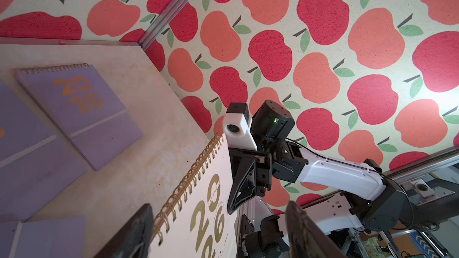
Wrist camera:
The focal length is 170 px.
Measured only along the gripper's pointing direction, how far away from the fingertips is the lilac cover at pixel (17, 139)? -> 6.0in
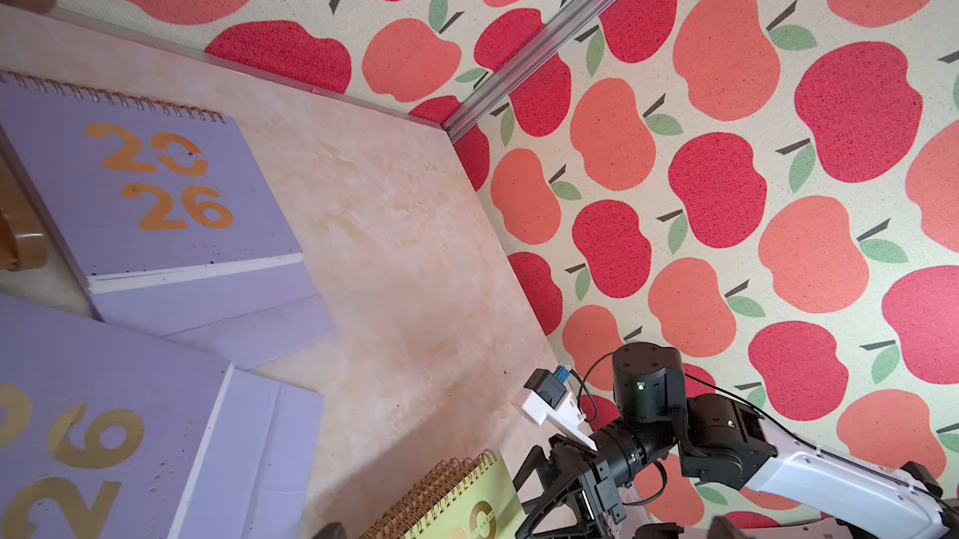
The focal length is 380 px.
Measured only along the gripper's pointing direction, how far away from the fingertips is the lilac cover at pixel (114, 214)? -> 7.6in
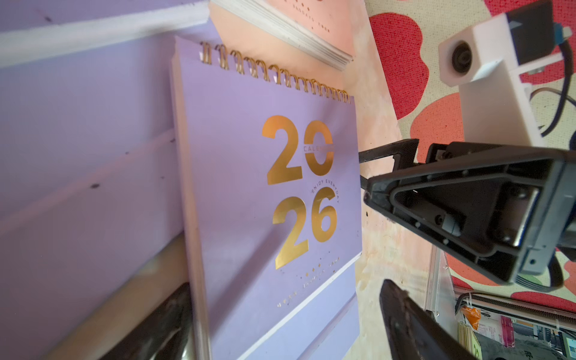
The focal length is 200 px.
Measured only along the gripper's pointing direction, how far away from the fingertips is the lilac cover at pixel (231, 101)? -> 1.5in
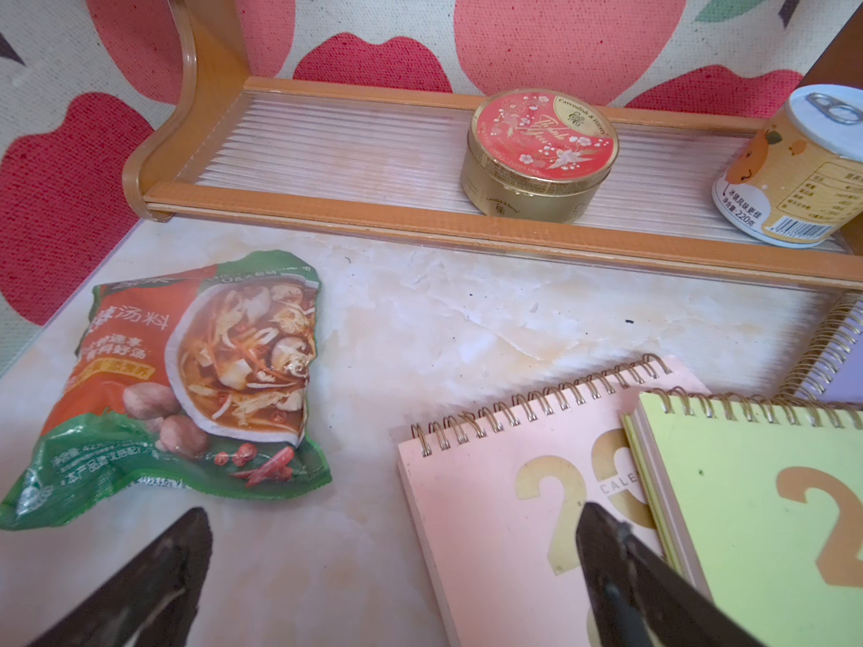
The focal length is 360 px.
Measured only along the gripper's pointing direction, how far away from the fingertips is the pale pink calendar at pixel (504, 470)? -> 2.0in
